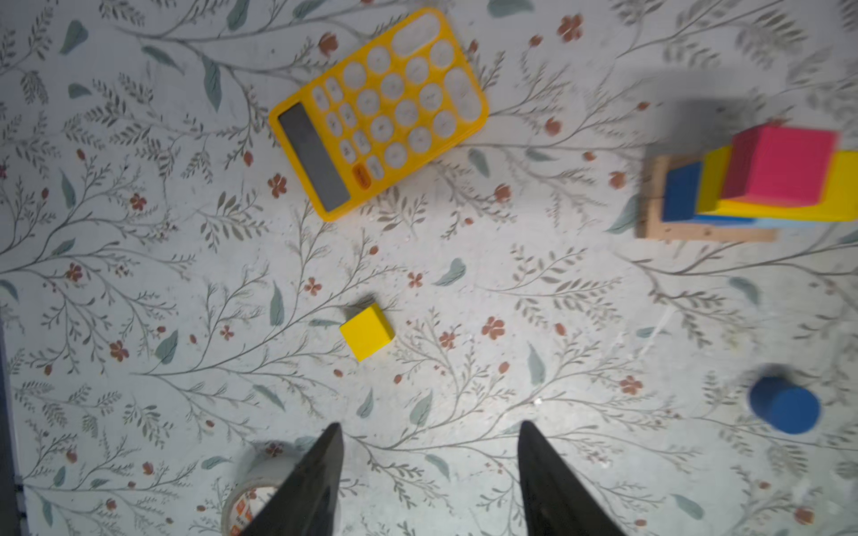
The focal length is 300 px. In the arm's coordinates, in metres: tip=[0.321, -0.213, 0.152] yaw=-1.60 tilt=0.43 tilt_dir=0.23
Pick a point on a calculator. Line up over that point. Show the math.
Calculator: pixel (378, 110)
Spot straight below the gripper: (447, 328)
Gap right in the picture ≈ -0.047 m
Gap up in the picture ≈ 0.148 m
Picture right, in the arm's axes = (cos(yaw), sin(yaw)) = (cos(-1.60), sin(-1.60)) = (-0.029, -1.000)
Picture up, in the arm's axes = (-sin(yaw), cos(yaw)) = (1.000, -0.029)
Move = gap right · picture right + gap up · picture up = -0.047 · (-0.029, -1.000) + 0.148 · (1.000, -0.029) = (0.149, 0.043) m
Goal = tip + move = (0.321, -0.213) + (0.149, 0.043) = (0.470, -0.170) m
Length of the move = √(0.149² + 0.043²) = 0.155 m
Lined up to begin with (within 0.02 m)? 0.155 ≥ 0.02, so no
